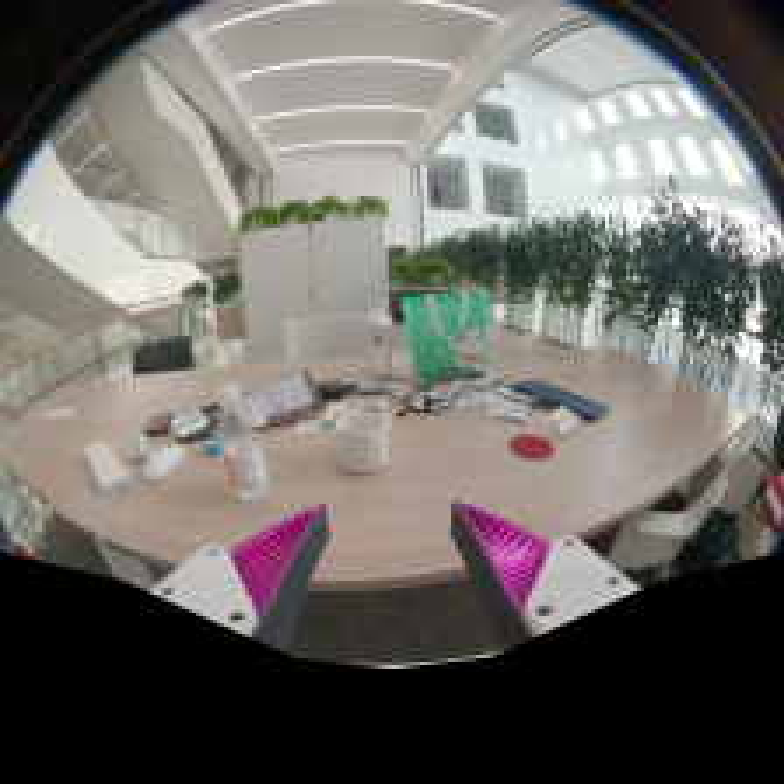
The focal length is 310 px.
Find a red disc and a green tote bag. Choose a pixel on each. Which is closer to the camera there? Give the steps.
Red disc: pixel (533, 446), depth ~ 53.1 cm
Green tote bag: pixel (446, 334), depth ~ 85.7 cm
Compare the depths: 53.1 < 85.7
Answer: red disc
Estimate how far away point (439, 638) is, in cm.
90.1
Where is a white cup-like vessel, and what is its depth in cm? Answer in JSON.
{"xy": [362, 439], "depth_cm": 45.4}
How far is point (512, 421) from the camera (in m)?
0.634
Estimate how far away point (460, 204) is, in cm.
582.5
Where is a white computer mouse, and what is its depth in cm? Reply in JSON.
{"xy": [166, 460], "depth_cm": 44.3}
